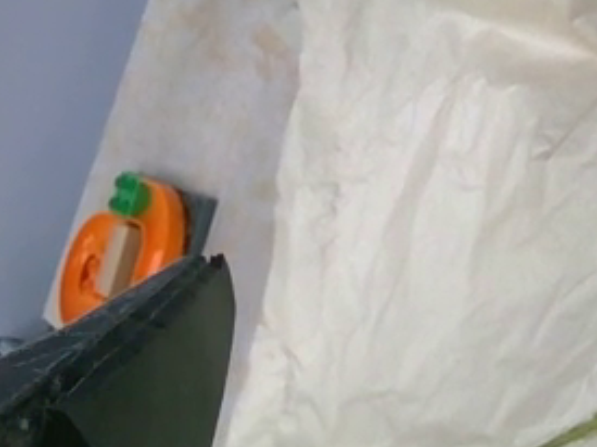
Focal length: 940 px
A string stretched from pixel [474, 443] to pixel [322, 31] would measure 23.7 cm.
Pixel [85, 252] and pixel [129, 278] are 7.6 cm apart.
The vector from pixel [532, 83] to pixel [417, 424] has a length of 18.0 cm.
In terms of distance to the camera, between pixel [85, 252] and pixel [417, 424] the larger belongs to pixel [85, 252].
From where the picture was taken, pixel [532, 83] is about 43.3 cm away.
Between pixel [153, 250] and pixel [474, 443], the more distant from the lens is pixel [153, 250].
